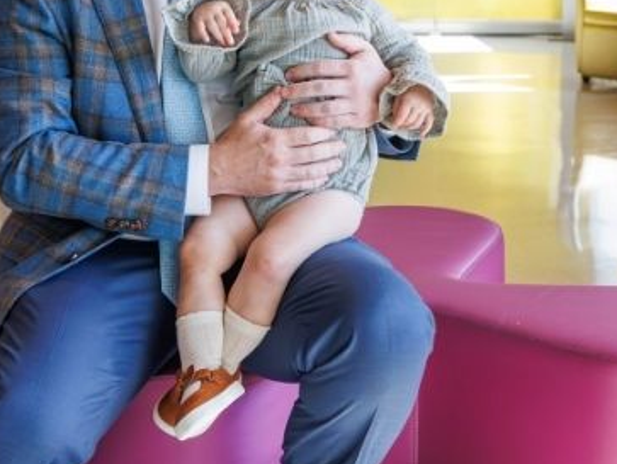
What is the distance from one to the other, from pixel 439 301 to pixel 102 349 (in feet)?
2.13

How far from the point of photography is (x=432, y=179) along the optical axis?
20.2 ft

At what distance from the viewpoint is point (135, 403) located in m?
2.31

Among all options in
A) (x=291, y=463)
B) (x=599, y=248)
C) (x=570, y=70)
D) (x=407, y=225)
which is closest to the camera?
(x=291, y=463)

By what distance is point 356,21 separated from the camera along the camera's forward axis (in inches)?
91.9

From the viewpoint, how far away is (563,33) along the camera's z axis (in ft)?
39.4

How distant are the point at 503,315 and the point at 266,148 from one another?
0.54 m

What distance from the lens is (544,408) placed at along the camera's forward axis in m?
2.48

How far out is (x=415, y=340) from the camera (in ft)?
7.06

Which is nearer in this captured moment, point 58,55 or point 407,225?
point 58,55

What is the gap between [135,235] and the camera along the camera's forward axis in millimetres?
2232

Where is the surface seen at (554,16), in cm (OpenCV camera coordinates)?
(181, -159, 1203)

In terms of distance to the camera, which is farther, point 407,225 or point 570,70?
point 570,70

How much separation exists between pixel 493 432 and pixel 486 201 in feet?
10.4

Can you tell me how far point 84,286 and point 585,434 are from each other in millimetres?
778

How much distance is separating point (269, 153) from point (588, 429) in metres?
0.65

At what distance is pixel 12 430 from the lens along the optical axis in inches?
83.5

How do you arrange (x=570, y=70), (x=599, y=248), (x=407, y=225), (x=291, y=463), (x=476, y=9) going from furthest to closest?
(x=476, y=9)
(x=570, y=70)
(x=599, y=248)
(x=407, y=225)
(x=291, y=463)

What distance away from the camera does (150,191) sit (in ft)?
7.21

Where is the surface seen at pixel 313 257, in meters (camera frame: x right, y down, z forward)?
(0.01, 0.03, 2.24)

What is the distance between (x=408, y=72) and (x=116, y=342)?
0.55m

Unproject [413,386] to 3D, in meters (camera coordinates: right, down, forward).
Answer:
(0.14, 0.20, 2.18)
